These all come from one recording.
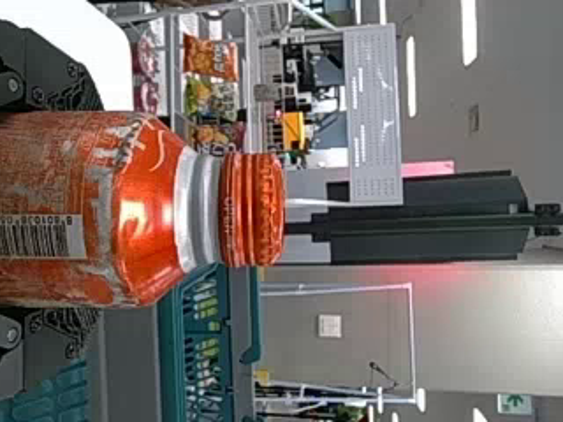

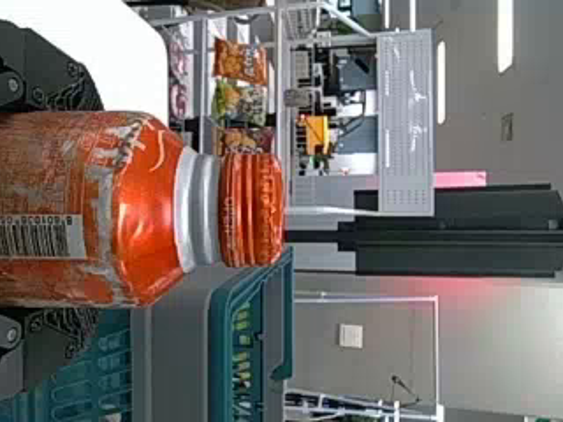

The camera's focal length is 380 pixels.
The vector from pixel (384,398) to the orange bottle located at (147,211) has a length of 7.8 ft.
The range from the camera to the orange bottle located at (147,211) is 0.4 ft.
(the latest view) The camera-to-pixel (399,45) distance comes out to 4.8 ft.
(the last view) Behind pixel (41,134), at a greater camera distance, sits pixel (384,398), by 6.7 ft.
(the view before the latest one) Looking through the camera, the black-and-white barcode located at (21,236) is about 0.3 ft away.
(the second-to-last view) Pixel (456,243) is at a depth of 4.9 ft.
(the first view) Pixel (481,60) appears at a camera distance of 12.8 ft.
